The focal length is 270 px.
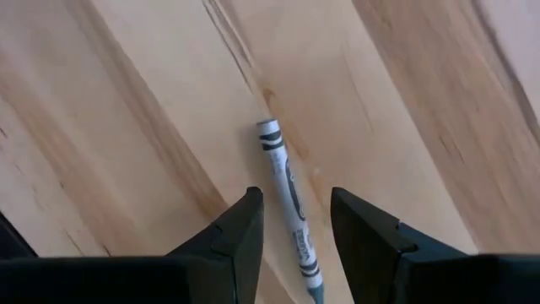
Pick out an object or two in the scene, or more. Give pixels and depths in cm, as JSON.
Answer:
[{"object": "grey crayon", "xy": [289, 190], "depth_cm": 11.7}]

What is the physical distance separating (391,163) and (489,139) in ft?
0.14

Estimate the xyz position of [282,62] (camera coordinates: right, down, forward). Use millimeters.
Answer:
(3, -37, 111)

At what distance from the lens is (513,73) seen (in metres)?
0.11

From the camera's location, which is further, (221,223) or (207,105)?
(207,105)

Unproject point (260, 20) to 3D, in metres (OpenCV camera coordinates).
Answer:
(-0.006, -0.052, 0.108)

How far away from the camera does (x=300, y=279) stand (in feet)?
0.43

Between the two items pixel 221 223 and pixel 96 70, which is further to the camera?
pixel 96 70

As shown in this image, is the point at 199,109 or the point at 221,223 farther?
the point at 199,109

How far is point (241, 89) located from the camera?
114 mm

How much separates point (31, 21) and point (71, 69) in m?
0.02

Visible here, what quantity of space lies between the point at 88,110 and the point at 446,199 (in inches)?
6.41

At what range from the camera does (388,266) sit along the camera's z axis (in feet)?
0.21

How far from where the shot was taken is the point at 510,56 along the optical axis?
0.11 m

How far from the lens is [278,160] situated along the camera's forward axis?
0.11m

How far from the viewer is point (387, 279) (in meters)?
0.06

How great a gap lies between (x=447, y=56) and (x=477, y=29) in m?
0.01

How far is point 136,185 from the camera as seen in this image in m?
0.12
